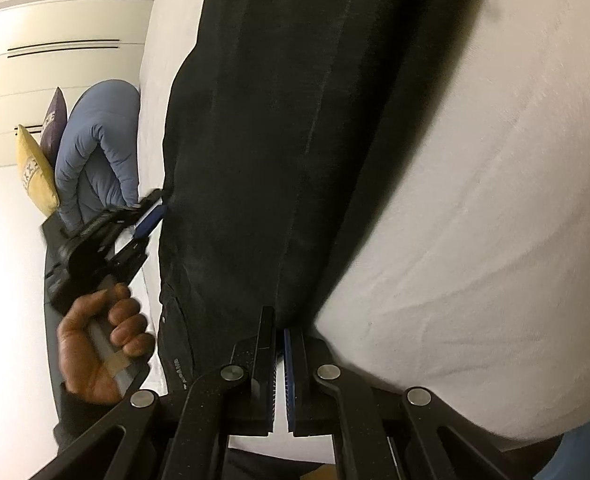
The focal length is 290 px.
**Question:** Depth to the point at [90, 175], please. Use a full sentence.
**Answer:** As far as I can tell, the point at [90, 175] is 109.7 centimetres from the camera.

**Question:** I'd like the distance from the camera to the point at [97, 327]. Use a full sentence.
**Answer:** In this image, the depth of the point at [97, 327] is roughly 26.1 centimetres.

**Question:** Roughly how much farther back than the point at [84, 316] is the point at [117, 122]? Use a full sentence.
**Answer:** Relative to the point at [84, 316], the point at [117, 122] is further back by 76.1 centimetres.

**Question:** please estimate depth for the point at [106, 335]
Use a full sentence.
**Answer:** The distance between the lens and the point at [106, 335] is 26.2 centimetres.

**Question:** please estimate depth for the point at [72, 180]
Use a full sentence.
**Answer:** The camera is separated from the point at [72, 180] by 105.6 centimetres.

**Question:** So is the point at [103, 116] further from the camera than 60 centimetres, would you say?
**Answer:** yes

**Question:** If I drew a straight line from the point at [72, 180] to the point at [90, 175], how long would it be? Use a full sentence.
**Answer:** The distance of the point at [72, 180] from the point at [90, 175] is about 9.5 centimetres.

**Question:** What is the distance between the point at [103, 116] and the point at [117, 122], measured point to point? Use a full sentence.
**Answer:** The point at [103, 116] and the point at [117, 122] sit about 9.8 centimetres from each other.

